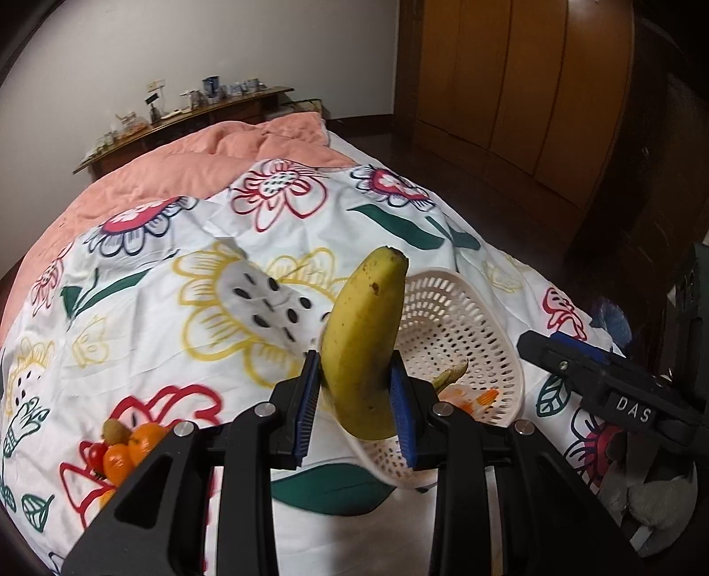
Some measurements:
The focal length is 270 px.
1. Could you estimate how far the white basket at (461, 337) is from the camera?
The depth is 0.272 m.
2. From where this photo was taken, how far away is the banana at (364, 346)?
About 0.099 m.
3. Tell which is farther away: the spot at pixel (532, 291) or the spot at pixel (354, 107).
The spot at pixel (354, 107) is deeper.
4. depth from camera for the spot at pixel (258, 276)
0.312 m, roughly.
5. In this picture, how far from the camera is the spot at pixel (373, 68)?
It's roughly 2.333 m from the lens.
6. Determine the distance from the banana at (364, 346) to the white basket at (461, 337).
I get 0.208 m.
